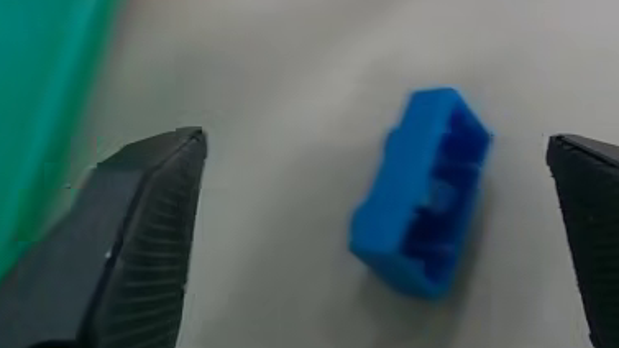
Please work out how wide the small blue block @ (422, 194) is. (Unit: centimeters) About 1.8 cm
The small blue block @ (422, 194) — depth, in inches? About 4.1 in
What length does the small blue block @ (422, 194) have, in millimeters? About 36 mm
